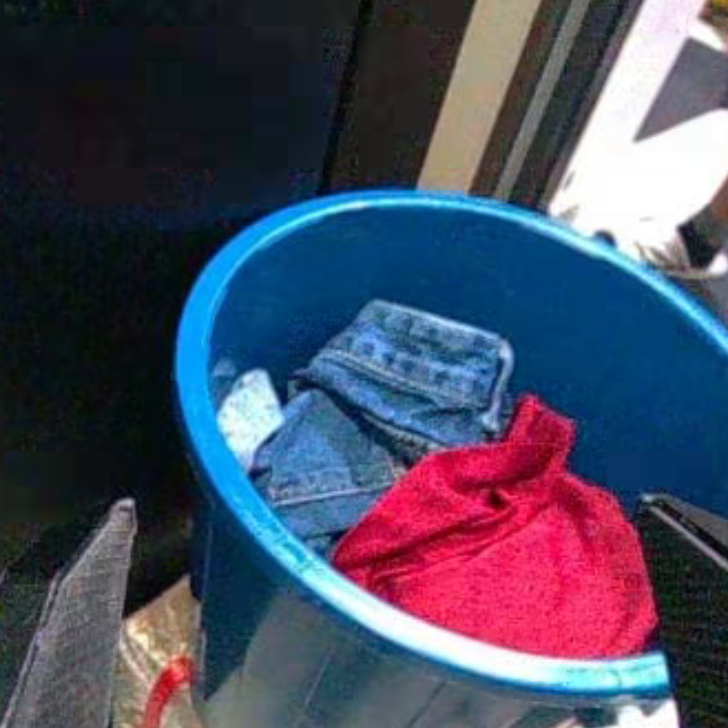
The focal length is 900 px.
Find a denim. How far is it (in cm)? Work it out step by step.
Position in the image: (408, 383)
Edges: (332, 342), (414, 460)
Size in the image = √((414 - 332)² + (460 - 342)²) = 144 px
Real size ≈ 8.2 cm
Distance from the camera = focal length · real size / size in the image = 900 · 8.2 / 144 = 51.2 cm
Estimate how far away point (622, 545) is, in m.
0.489
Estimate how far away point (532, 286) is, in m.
0.524
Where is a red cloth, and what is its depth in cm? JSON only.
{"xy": [492, 543], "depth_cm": 49.1}
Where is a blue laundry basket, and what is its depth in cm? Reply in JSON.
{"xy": [368, 715], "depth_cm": 38.2}
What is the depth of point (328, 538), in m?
0.504
